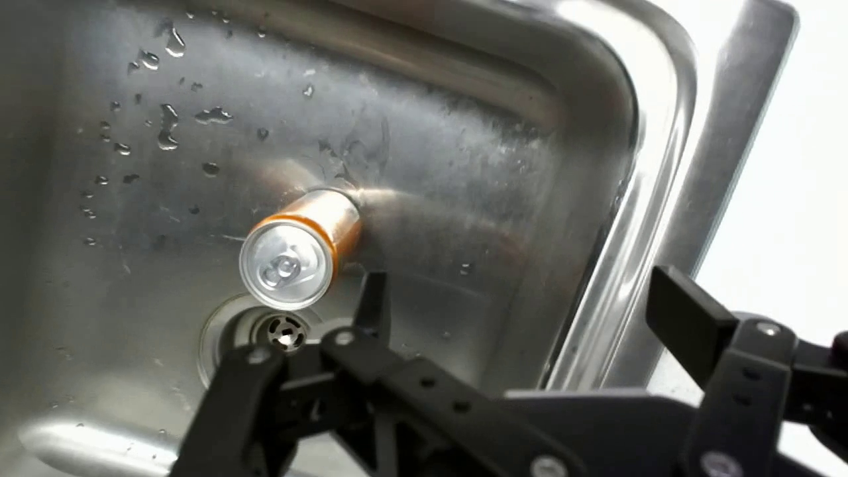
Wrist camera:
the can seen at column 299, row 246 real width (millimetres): 50
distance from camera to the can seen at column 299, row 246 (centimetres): 26.9
